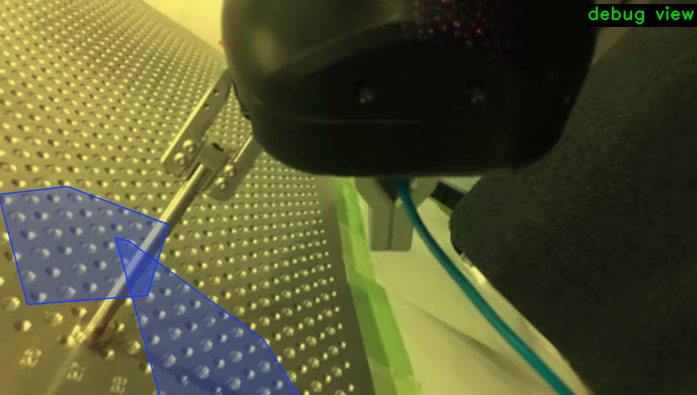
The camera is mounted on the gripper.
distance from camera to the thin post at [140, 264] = 23 cm
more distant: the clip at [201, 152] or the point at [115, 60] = the point at [115, 60]
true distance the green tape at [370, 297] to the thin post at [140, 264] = 27 cm
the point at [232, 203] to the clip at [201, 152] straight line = 24 cm
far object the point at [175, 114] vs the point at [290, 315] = the point at [175, 114]
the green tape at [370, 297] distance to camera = 47 cm
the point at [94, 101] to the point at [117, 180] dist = 11 cm
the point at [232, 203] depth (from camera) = 44 cm
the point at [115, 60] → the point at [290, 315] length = 34 cm
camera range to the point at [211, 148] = 21 cm
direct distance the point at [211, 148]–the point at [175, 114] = 34 cm
